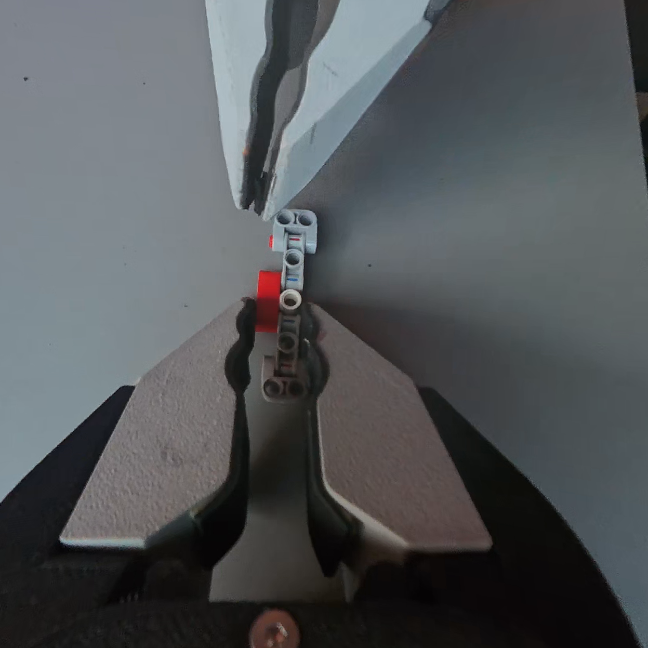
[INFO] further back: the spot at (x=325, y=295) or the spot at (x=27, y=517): spot at (x=325, y=295)
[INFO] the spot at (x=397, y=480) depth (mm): 74
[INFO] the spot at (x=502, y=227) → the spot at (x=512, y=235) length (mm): 5
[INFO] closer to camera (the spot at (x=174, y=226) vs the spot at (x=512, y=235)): spot at (x=174, y=226)
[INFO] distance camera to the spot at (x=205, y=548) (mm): 67
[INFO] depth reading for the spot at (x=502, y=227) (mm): 187
